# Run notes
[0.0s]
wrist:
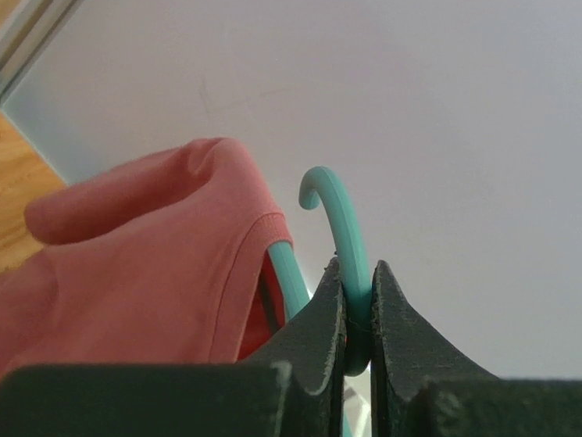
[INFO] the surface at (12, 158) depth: 0.64 meters
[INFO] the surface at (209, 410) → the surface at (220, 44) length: 0.60 meters
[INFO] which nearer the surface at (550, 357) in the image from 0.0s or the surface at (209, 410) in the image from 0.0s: the surface at (209, 410) in the image from 0.0s
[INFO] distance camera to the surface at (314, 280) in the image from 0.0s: 0.66 meters
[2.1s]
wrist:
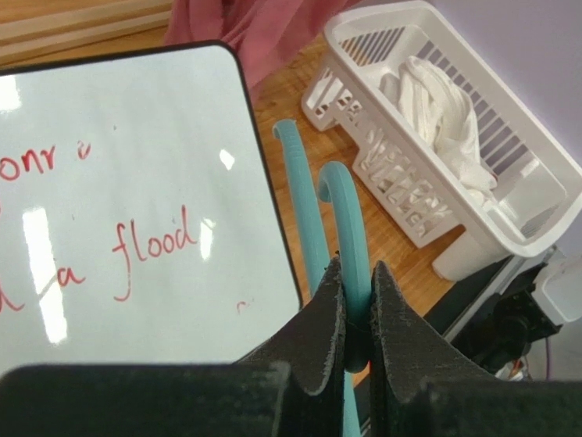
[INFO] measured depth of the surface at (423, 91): 0.65 meters
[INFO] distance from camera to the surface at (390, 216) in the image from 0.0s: 0.60 meters
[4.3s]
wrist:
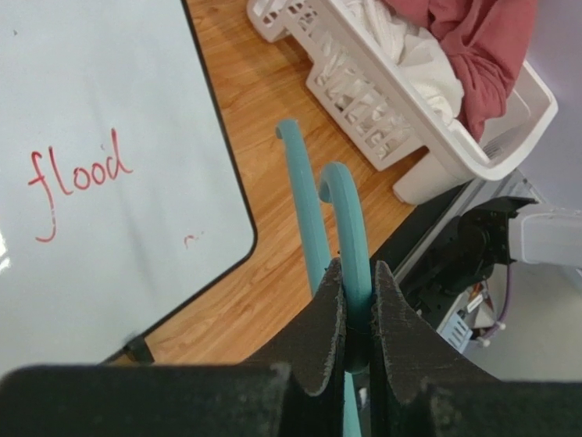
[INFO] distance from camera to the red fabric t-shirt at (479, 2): 0.66 meters
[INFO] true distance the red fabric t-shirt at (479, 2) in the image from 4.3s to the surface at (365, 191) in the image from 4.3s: 0.31 meters
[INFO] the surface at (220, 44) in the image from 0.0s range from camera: 0.59 meters
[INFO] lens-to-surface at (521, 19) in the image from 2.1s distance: 0.74 meters
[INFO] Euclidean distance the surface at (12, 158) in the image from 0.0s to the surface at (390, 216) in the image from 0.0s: 0.45 meters
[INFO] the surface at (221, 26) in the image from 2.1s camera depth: 0.59 meters
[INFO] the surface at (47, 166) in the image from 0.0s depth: 0.67 meters
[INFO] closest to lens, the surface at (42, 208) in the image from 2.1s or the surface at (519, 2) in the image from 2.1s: the surface at (42, 208) in the image from 2.1s
